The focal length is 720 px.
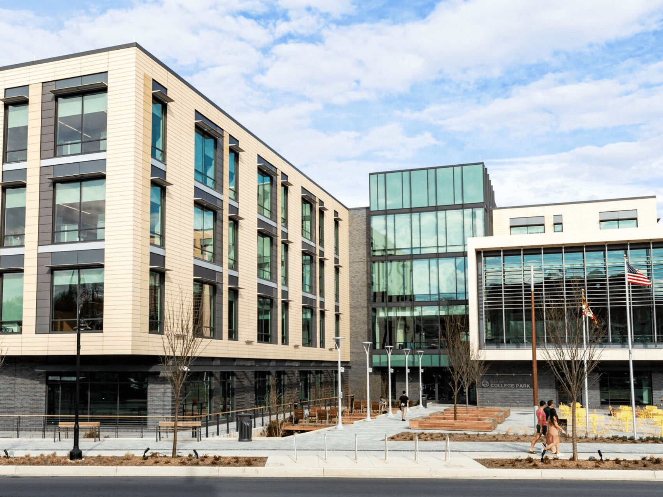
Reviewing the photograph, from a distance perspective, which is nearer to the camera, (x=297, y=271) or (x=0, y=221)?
(x=0, y=221)

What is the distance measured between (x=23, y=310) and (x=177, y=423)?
10.8 m

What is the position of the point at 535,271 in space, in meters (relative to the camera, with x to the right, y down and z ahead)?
(14.95, 1.72, 52.68)

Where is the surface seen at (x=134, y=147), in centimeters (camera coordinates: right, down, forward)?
(-933, -478, 3397)

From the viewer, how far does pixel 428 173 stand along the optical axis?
6306 centimetres

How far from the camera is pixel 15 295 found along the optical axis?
3522 cm

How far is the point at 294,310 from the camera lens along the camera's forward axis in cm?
5429

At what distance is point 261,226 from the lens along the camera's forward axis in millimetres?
48704

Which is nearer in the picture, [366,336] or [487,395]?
[487,395]

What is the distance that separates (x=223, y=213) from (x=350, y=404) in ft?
54.9

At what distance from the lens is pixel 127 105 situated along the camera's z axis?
34247mm

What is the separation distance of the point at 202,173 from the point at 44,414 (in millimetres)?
15327

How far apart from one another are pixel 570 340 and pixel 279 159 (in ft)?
90.3

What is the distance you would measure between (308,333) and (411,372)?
1064 centimetres

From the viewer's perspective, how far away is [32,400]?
35.1 meters

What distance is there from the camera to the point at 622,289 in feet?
165

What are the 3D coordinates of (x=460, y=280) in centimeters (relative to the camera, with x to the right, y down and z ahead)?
(1100, 270, 6136)

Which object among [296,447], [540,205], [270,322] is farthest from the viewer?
[540,205]

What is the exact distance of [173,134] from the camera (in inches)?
1476

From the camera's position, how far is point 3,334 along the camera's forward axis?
114ft

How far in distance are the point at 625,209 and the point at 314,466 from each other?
48.5m

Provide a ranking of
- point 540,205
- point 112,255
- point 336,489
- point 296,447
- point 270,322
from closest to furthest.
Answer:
point 336,489, point 296,447, point 112,255, point 270,322, point 540,205

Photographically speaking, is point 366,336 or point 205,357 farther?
point 366,336
